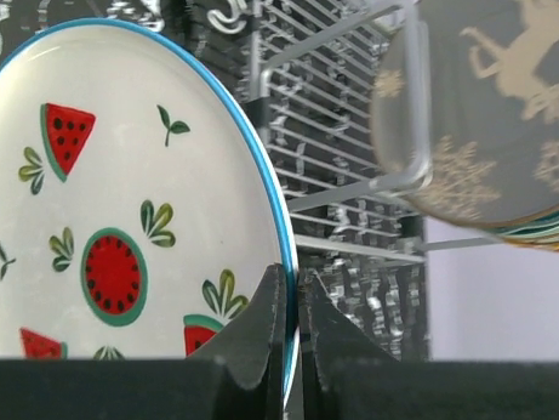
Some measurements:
- From where this photo was taken, how far away is the surface at column 9, row 147?
- 20.5 cm
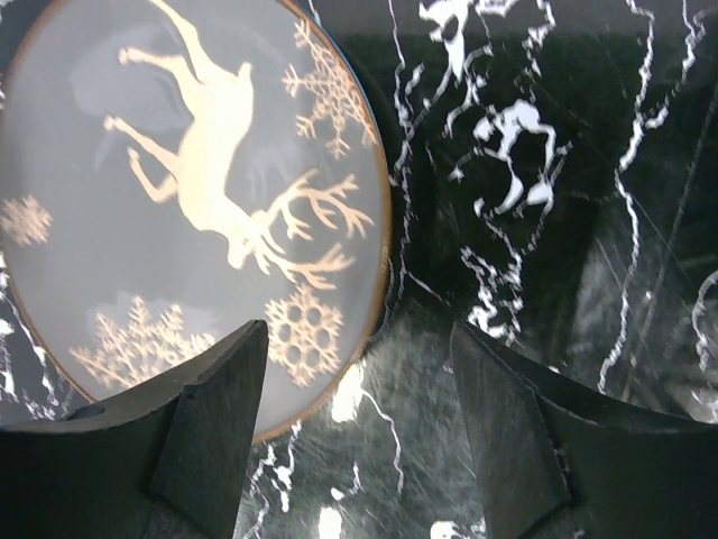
- From where this photo was taken, how far away is the surface at column 240, row 334?
- 12.8 cm
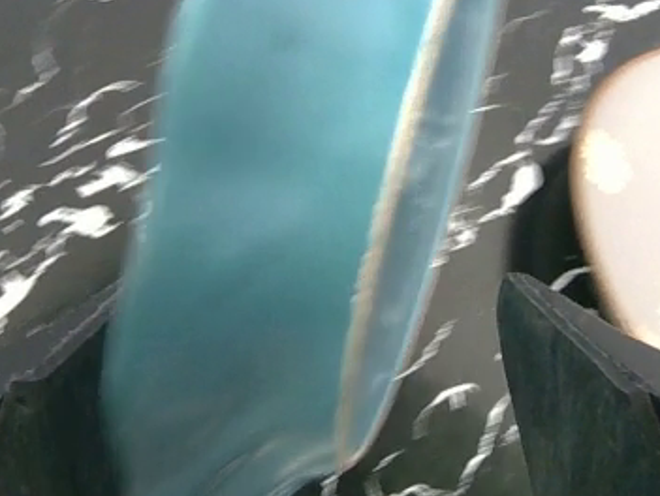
- From where this photo was taken, how far away is the surface at column 427, row 382?
- 26.4 cm
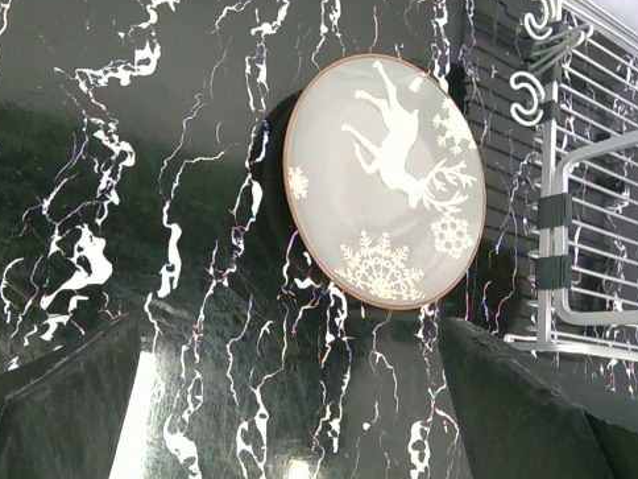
- From where this photo was taken, how far away is the surface at column 278, row 11?
- 43.0 cm
